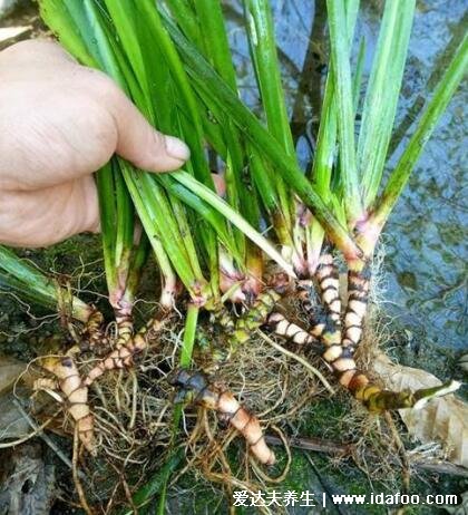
**What's the depth to the root @ <223, 409>?**
about 70.9 cm

**How much distance separates the camera from the point at <207, 74>?**
about 67.7 cm

**How far are the blade of grass @ <260, 137> and the root @ <223, 409> from each other?**
about 19.5 cm

**I'm wondering how far the point at <427, 20> is from the point at <163, 231>.**
about 37.1 cm

